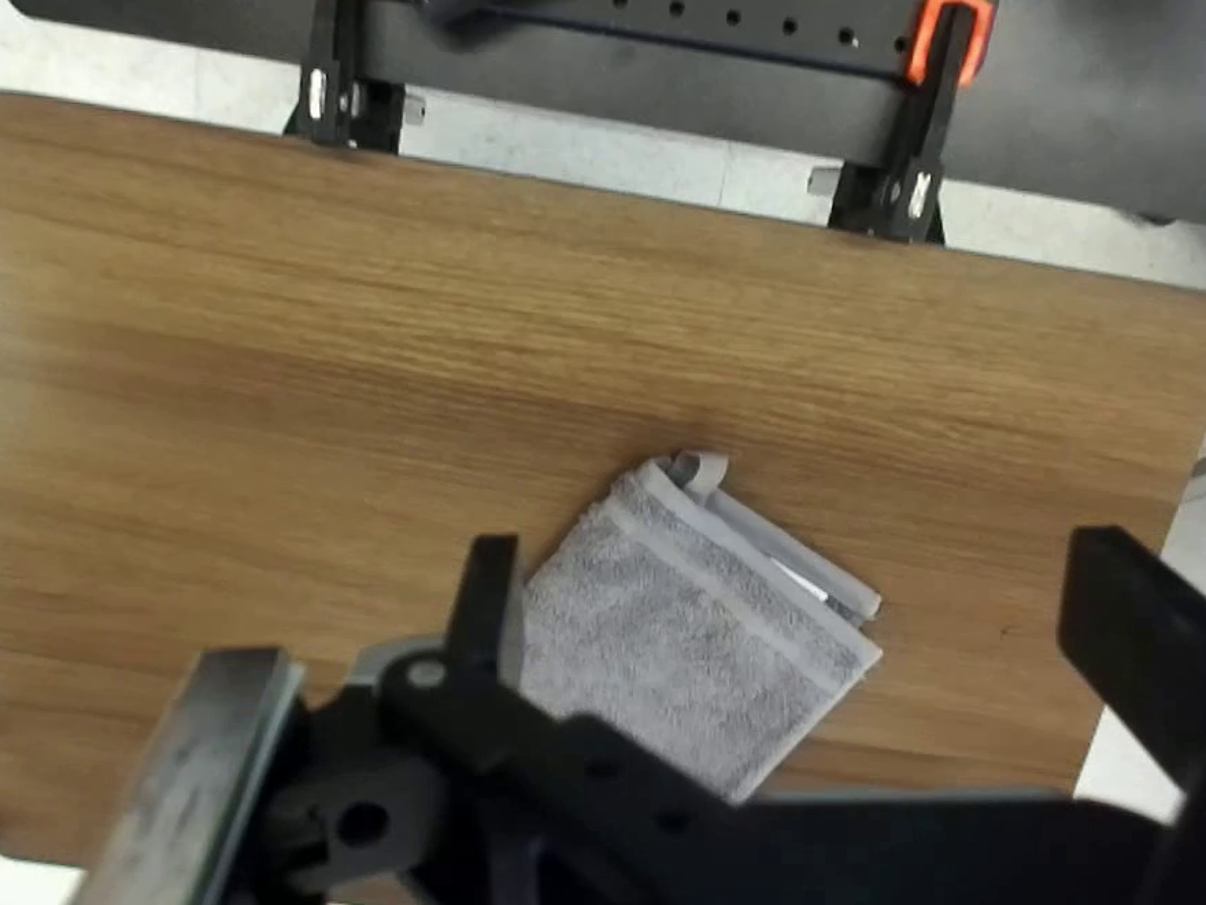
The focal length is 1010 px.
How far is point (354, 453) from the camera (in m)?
0.528
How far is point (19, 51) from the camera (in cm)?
113.6
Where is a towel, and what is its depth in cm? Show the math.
Location: (683, 636)
Endpoints: (571, 528), (802, 738)
Span in pixels = √((802 − 571)² + (738 − 528)²) = 312 px
Real span ≈ 17.5 cm
Distance from the camera = focal length × real span / span in pixels = 1010 × 17.5 / 312 = 56.7 cm
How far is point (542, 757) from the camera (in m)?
0.092
